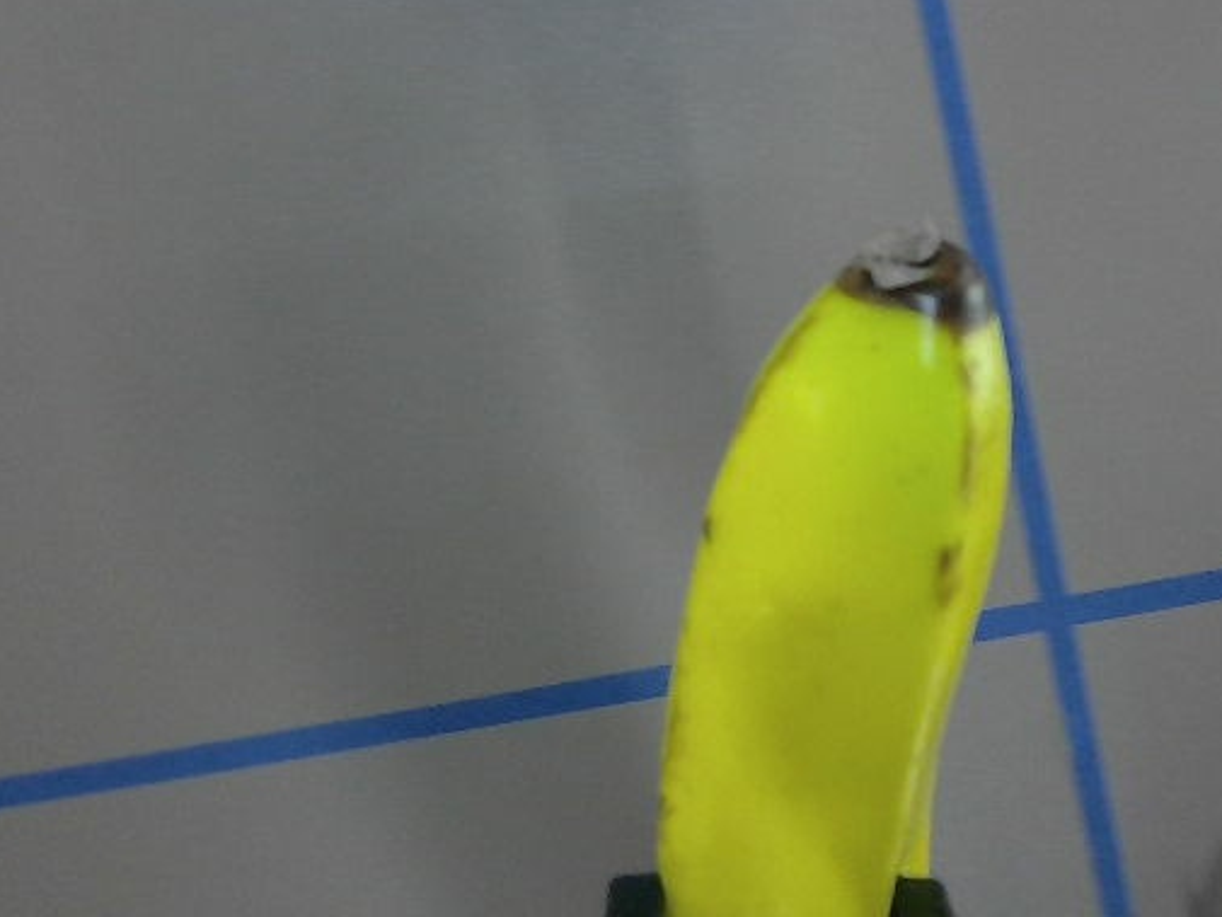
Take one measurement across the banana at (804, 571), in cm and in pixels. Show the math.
True size ≈ 3.2 cm
Edges: (697, 549), (978, 608)
Size in the image = √((978 - 697)² + (608 - 549)²) = 287 px
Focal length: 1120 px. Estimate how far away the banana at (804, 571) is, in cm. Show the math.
Depth = focal length × true size / size in the image = 1120 × 3.2 / 287 = 12.5 cm
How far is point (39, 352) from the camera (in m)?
0.371
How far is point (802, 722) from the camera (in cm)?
12.2
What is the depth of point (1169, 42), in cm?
37.4
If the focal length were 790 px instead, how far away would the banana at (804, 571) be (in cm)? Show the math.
Depth = focal length × true size / size in the image = 790 × 3.2 / 287 = 8.8 cm
